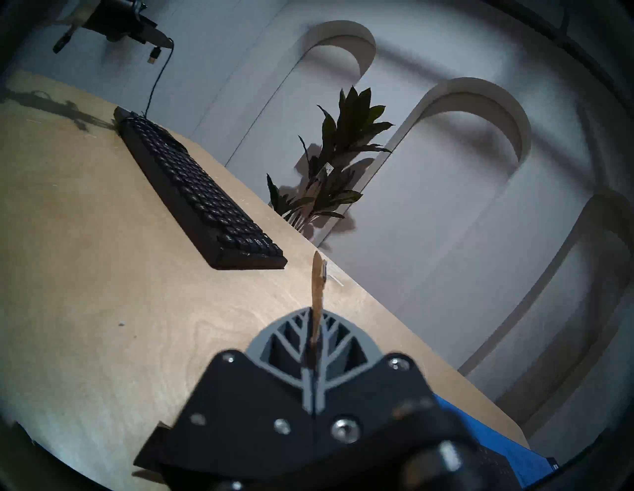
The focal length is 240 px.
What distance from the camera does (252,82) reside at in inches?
81.91

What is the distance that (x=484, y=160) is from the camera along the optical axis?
61.29 inches

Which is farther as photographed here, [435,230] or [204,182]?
[435,230]

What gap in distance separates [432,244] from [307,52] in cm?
209.7

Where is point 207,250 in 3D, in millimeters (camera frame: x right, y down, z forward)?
(-105, 6, 235)

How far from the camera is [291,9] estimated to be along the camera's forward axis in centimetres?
198.0

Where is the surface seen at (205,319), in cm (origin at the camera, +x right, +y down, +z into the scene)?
(-7.9, 5.5, 17.1)

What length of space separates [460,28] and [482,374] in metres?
2.55

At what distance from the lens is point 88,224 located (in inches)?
6.31

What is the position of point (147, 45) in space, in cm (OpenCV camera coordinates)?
(-124.5, -149.7, 142.4)

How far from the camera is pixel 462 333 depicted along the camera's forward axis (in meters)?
1.39

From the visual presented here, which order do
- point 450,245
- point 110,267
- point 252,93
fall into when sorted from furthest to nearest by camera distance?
point 252,93
point 450,245
point 110,267

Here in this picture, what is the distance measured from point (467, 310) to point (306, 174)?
1.45 metres

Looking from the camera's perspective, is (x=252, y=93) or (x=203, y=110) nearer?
(x=252, y=93)

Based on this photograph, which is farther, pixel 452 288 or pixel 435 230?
pixel 435 230

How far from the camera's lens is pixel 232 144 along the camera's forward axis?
90.41 inches

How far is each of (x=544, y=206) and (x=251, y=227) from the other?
69.89 inches

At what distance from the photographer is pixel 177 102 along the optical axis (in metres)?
1.99

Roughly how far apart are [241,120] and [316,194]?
1164 millimetres

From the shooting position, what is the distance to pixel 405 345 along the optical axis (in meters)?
0.40

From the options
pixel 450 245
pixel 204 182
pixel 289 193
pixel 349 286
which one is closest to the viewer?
pixel 204 182

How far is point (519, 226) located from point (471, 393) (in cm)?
137.4

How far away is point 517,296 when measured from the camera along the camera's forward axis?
1281mm
